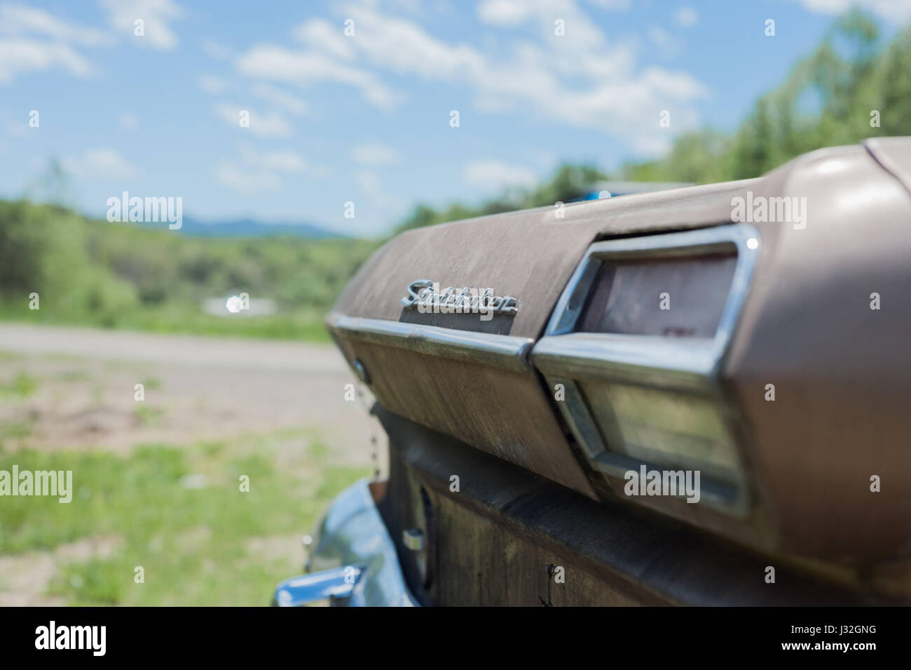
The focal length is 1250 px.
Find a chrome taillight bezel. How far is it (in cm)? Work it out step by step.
Location: (649, 355)
Edges: (638, 466), (659, 234)
Size in pixels = √((659 - 638)² + (466 - 234)²) = 233 px
Physical size ≈ 21.3 cm
Distance from the camera = focal length × physical size / size in pixels = 1250 × 21.3 / 233 = 114.3 cm
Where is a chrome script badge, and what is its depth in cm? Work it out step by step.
Location: (457, 300)
Edges: (401, 298), (518, 306)
Size in pixels = √((518 - 401)² + (306 - 298)²) = 117 px
Physical size ≈ 13.8 cm
Distance from the camera = focal length × physical size / size in pixels = 1250 × 13.8 / 117 = 147.4 cm
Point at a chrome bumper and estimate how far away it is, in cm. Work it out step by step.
Location: (351, 560)
Edges: (329, 602), (376, 508)
Size in pixels = √((376 - 329)² + (602 - 508)²) = 105 px
Physical size ≈ 16.4 cm
Distance from the camera = focal length × physical size / size in pixels = 1250 × 16.4 / 105 = 195.2 cm
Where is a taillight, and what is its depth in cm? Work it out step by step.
Location: (655, 356)
Edges: (652, 238), (655, 468)
Size in pixels = √((655 - 652)² + (468 - 238)²) = 230 px
Physical size ≈ 21.0 cm
Distance from the camera = focal length × physical size / size in pixels = 1250 × 21.0 / 230 = 114.1 cm
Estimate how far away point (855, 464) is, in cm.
106.2
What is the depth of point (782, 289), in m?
1.052
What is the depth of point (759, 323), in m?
1.050
